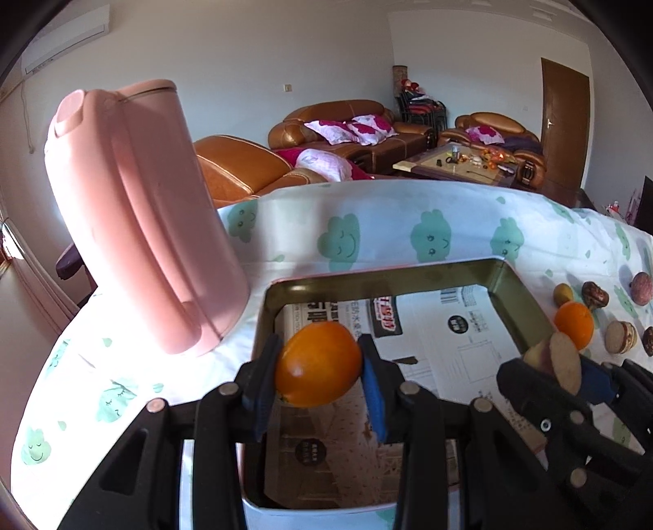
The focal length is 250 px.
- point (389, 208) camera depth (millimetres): 244
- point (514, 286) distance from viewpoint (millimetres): 158
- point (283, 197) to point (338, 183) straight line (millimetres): 67
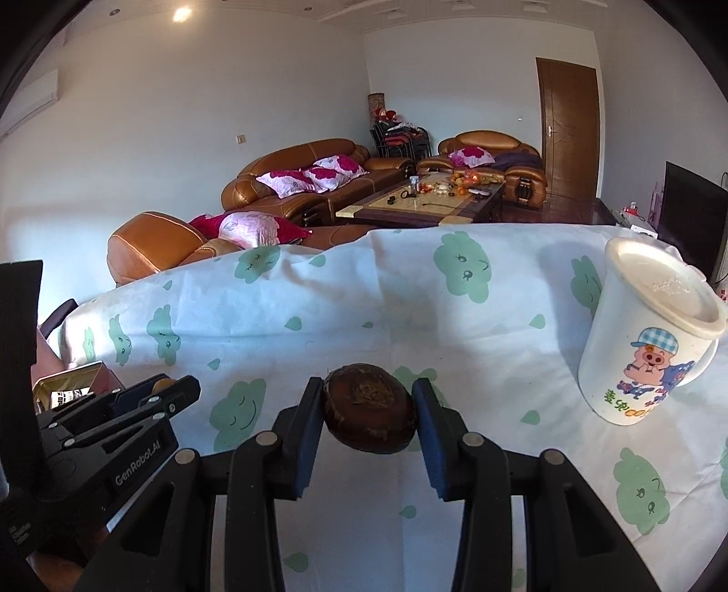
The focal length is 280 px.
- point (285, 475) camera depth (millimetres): 65
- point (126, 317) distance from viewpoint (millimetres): 232
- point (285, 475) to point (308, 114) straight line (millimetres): 3676
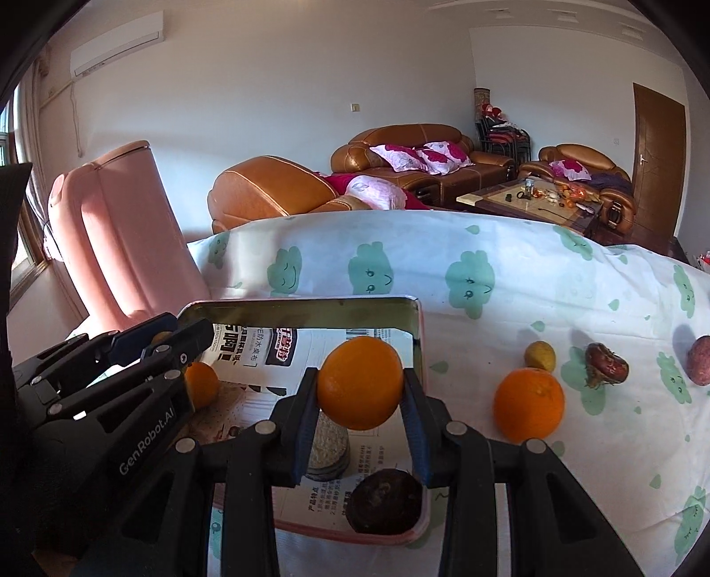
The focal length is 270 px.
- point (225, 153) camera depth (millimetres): 1771
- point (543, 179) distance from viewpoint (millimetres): 2362
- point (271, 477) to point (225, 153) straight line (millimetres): 2381
